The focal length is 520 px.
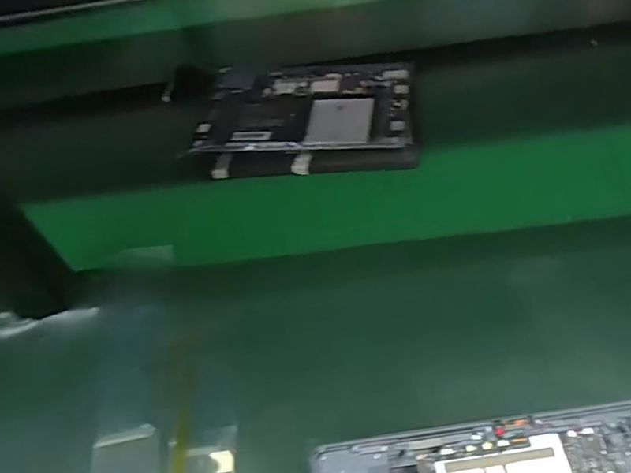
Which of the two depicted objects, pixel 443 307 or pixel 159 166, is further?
pixel 159 166

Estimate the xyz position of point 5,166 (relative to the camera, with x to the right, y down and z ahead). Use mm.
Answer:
(-322, -73, 573)

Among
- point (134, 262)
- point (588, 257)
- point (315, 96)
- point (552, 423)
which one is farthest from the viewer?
point (315, 96)

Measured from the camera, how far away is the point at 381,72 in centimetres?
66.5

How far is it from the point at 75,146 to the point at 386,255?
0.411 metres

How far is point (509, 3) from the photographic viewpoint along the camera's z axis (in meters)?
1.441

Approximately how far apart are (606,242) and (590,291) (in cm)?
4.5

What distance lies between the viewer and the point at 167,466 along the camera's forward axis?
1.292ft

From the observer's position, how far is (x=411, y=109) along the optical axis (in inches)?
23.80

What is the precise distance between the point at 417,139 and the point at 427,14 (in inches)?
44.95

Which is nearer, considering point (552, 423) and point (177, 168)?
point (552, 423)

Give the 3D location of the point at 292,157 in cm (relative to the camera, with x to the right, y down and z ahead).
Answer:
(-2.5, -8.7, 57.9)

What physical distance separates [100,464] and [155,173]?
0.413m

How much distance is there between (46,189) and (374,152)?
370 mm

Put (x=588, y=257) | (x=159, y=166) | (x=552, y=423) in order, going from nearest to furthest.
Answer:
(x=552, y=423) < (x=588, y=257) < (x=159, y=166)

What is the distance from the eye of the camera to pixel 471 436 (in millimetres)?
349

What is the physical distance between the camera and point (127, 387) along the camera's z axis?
435 millimetres

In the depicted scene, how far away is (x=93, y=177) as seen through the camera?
0.661 meters

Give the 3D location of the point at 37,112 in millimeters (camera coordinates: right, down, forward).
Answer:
(-308, -138, 608)

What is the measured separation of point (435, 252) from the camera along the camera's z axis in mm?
459

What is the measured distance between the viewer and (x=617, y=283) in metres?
0.413

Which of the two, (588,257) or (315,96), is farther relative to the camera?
(315,96)

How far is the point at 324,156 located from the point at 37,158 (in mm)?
320
